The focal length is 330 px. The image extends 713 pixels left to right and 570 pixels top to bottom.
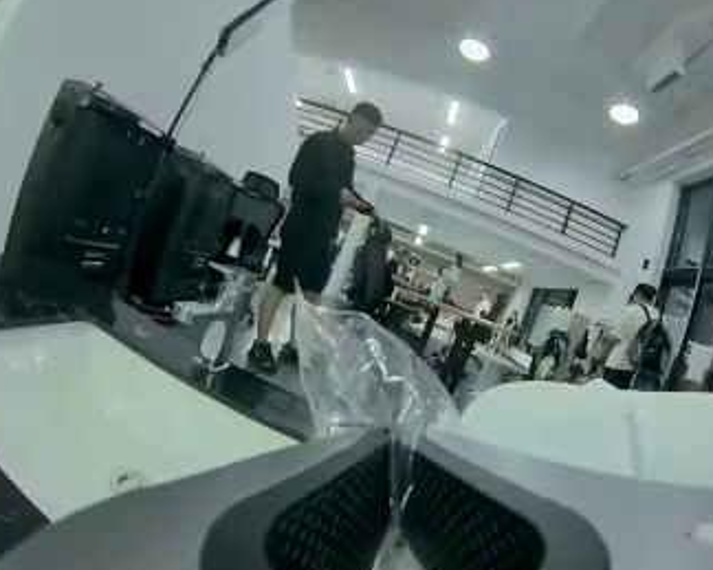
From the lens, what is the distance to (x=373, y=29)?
18.378 ft

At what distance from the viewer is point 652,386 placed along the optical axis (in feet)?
7.315

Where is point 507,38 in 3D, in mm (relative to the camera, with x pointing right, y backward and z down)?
(2502, -4469, -4229)

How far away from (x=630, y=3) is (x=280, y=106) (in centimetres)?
499.6

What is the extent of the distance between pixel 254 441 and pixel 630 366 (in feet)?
10.714

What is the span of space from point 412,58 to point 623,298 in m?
6.331

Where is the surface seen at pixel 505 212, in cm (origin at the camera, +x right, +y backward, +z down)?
(278.3, -575.8, -136.4)

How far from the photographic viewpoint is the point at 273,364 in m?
1.979

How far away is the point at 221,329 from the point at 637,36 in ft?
20.526

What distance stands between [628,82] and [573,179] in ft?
7.300

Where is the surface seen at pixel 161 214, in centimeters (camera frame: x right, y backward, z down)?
(-112.3, -176.3, -39.2)

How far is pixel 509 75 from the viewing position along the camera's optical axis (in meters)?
5.199

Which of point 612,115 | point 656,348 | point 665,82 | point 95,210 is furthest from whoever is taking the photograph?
point 612,115

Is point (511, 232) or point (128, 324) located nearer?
point (128, 324)

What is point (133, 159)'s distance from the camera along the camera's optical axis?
47.62 inches

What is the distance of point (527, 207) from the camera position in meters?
5.790

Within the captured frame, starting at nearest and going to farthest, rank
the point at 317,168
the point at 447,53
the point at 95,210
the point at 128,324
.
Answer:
the point at 128,324 → the point at 95,210 → the point at 317,168 → the point at 447,53

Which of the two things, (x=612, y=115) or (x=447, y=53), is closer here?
(x=612, y=115)

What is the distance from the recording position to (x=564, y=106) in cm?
515.2

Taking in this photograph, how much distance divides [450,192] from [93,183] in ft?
18.603

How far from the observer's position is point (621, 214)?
18.011 feet

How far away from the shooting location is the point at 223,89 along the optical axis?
2381mm
